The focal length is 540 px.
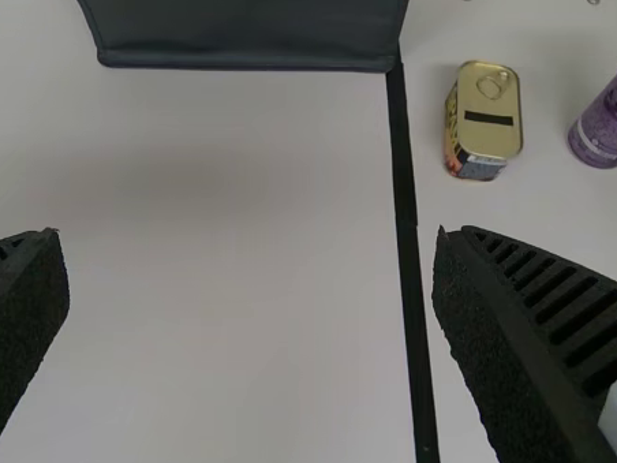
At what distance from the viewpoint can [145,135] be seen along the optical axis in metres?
0.495

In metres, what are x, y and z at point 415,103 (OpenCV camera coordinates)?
(0.104, -0.126, 0.523)

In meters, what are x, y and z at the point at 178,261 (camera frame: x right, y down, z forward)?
(-0.110, 0.025, 0.450)

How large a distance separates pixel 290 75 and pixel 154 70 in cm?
13.5

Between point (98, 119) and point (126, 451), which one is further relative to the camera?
point (98, 119)

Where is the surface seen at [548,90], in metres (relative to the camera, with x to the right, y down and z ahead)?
(0.240, -0.141, 0.538)

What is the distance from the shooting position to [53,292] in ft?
0.350

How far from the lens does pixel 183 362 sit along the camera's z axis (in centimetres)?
41.9

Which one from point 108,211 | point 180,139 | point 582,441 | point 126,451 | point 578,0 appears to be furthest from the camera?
point 578,0

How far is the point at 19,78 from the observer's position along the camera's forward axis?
20.20 inches

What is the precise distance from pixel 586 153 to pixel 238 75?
33.6 cm

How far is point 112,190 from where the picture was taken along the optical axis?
0.472 meters

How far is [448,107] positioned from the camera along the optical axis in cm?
50.3

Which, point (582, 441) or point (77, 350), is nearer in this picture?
point (582, 441)

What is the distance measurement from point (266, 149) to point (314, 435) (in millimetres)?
248

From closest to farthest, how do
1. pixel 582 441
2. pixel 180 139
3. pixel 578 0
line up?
pixel 582 441 < pixel 180 139 < pixel 578 0

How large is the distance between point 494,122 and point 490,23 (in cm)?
16.9

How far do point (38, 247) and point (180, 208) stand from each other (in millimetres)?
373

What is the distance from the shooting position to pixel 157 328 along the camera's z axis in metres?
0.428

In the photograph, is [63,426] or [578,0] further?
[578,0]

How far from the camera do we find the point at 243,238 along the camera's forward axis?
0.461 metres

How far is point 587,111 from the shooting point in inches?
19.10

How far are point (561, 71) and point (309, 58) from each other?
260 mm
